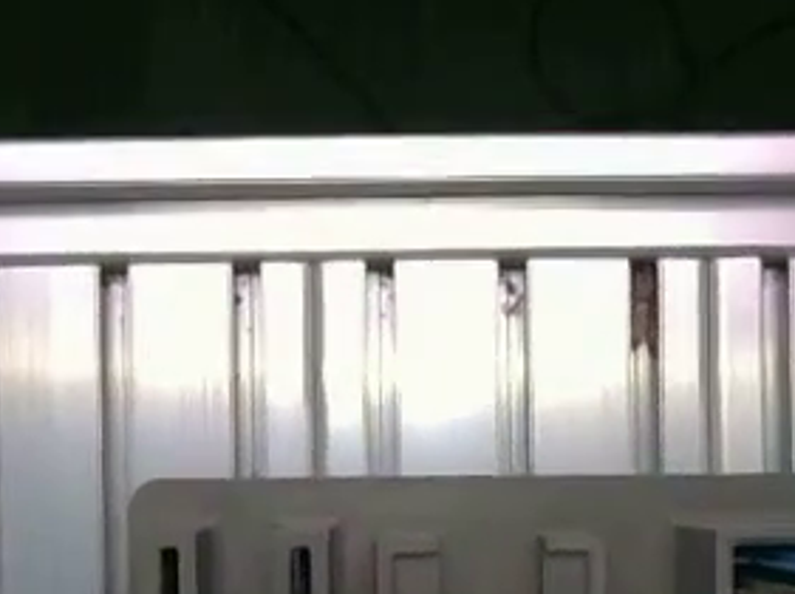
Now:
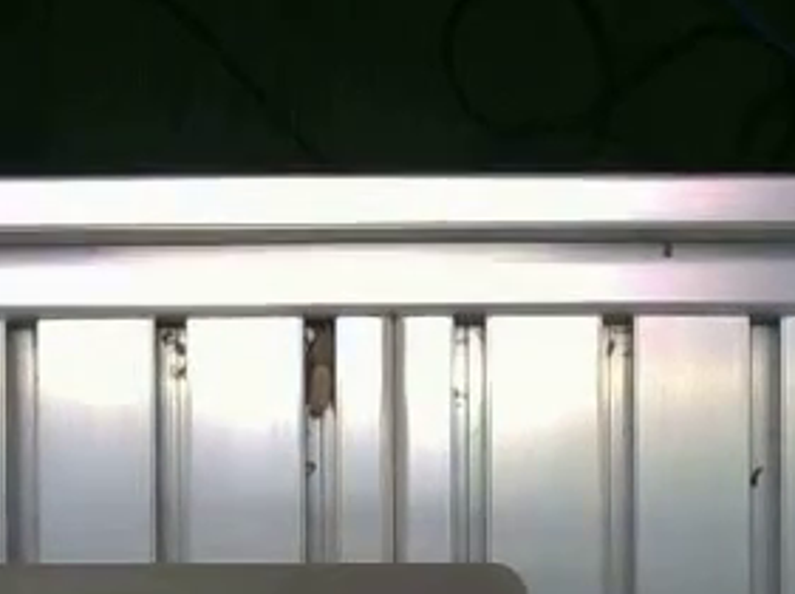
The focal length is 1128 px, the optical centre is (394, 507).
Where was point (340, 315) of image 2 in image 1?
[662, 257]
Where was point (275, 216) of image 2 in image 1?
[606, 169]
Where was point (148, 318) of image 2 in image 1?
[493, 259]
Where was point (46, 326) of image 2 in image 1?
[402, 267]
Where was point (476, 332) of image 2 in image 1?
[779, 273]
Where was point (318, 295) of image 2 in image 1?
[642, 239]
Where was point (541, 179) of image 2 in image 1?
out of view
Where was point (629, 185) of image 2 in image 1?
out of view
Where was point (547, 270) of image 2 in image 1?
out of view
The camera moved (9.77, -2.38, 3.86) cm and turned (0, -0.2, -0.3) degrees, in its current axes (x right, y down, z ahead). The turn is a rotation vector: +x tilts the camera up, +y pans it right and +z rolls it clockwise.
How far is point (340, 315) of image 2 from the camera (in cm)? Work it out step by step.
Same point in image 1: (662, 257)
Lens distortion: small
Without the rotation = (662, 257) rotated by (0, 0.2, 0.3) degrees = (667, 258)
Shift in x = 667 - 340 = 327 px
Pixels from centre = 667 - 394 = 273 px
Depth = (focal length * move right - pixels from centre * move ahead) / shift = (1128 * 9.77 - 273 * 3.86) / 327 = (11020.56 - 1053.78) / 327 = 9966.78 / 327 = 30.5 cm
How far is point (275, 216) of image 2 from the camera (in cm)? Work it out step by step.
Same point in image 1: (606, 169)
Lens distortion: small
Without the rotation = (606, 169) rotated by (0, 0.2, 0.3) degrees = (612, 170)
Shift in x = 612 - 275 = 337 px
Pixels from centre = 612 - 394 = 218 px
Depth = (focal length * move right - pixels from centre * move ahead) / shift = (1128 * 9.77 - 218 * 3.86) / 337 = (11020.56 - 841.48) / 337 = 10179.08 / 337 = 30.2 cm
